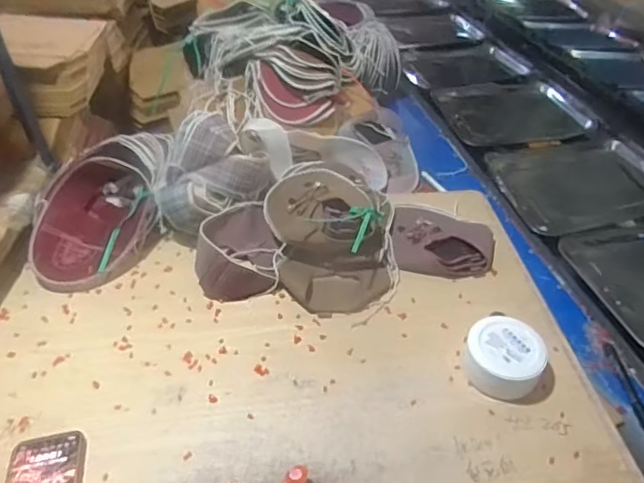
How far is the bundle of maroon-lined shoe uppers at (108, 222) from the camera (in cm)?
86.9
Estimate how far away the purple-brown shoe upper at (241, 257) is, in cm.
83.4
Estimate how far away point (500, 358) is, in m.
0.672
